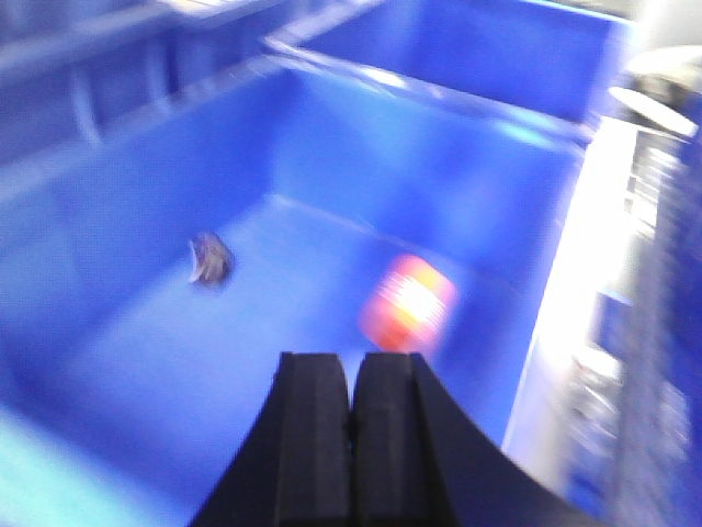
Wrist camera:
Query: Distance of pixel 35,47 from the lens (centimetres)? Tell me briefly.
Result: That's 46.4 cm.
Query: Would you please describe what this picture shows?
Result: A dark gripper points into a blue bin that holds a small dark object and a reddish-orange object, with more blue containers around it.
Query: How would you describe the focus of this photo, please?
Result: Blurry and out of focus.
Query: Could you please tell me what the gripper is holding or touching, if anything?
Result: The gripper doesn't appear to be holding or touching anything.
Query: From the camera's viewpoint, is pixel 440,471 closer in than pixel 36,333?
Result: yes
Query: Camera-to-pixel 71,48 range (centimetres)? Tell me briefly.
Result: About 48.4 cm from the camera.
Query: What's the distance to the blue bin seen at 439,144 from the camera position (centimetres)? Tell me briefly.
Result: Somewhere near 49.7 cm.
